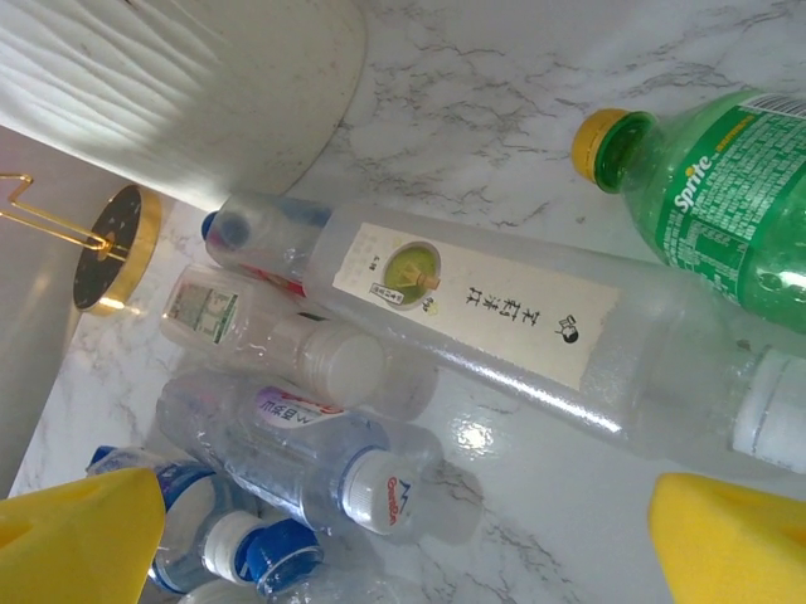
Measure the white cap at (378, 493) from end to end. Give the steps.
Physical size ~ 3.1 cm
Endpoints: (362, 526), (397, 456)
Size in the image = sqrt((397 - 362)**2 + (526 - 456)**2) = 78 px
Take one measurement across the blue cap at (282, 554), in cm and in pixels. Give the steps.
Physical size ~ 3.1 cm
Endpoints: (250, 571), (315, 538)
Size in the image = sqrt((315 - 250)**2 + (571 - 538)**2) = 73 px
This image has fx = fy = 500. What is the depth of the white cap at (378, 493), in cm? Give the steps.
Depth = focal length * physical size / size in the image = 500 * 3.1 / 78 = 19.9 cm
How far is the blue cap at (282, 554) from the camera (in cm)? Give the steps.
Depth = focal length * physical size / size in the image = 500 * 3.1 / 73 = 21.2 cm
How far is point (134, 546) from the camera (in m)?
0.085
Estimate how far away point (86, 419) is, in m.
0.488
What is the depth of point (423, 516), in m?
0.227
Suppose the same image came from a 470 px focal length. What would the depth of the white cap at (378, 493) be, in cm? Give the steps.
Depth = focal length * physical size / size in the image = 470 * 3.1 / 78 = 18.7 cm
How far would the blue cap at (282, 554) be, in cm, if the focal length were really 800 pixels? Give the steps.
Depth = focal length * physical size / size in the image = 800 * 3.1 / 73 = 34.0 cm
